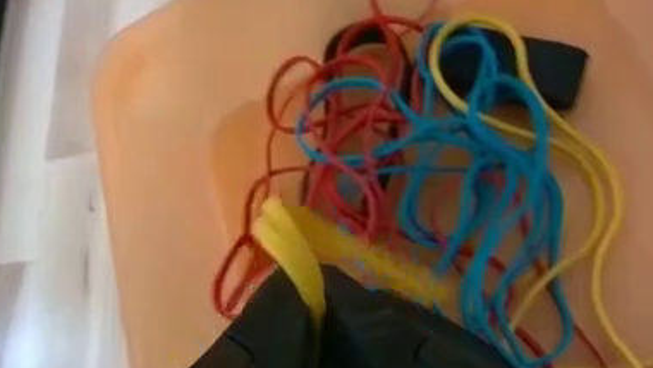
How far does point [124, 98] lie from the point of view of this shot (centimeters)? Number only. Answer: 27.8
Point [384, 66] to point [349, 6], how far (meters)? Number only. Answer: 0.047
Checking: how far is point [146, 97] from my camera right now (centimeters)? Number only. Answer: 27.2
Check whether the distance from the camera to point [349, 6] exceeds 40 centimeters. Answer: No
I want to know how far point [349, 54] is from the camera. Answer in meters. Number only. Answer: 0.218
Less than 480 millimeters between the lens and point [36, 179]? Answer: Yes
